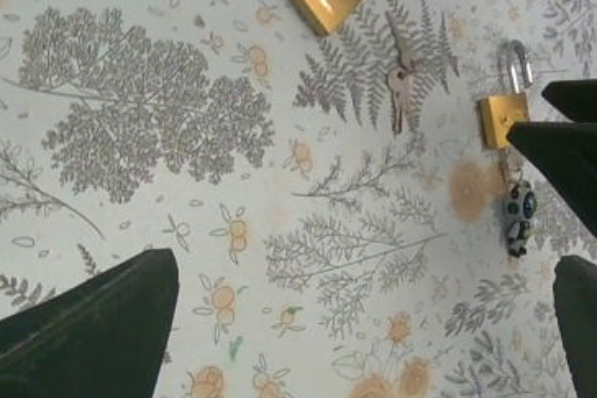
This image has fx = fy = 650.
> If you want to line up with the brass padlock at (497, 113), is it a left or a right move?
right
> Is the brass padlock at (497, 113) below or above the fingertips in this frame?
above
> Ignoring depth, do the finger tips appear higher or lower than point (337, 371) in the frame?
higher
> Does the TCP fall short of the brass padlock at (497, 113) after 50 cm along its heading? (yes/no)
no
